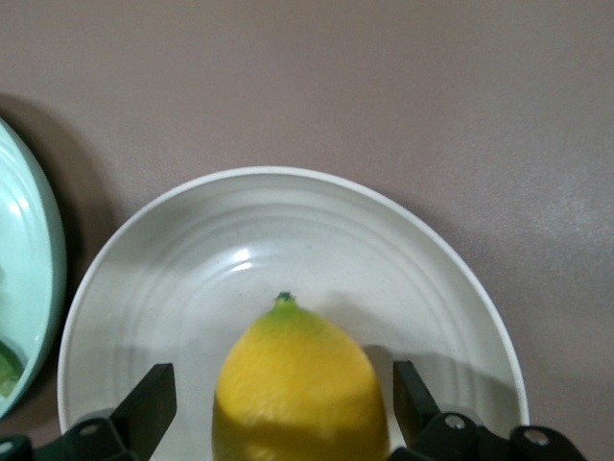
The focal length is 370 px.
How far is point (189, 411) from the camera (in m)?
0.176
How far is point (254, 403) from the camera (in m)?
0.117
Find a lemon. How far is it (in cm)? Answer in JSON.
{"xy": [299, 394], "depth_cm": 11.6}
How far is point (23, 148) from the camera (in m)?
0.182
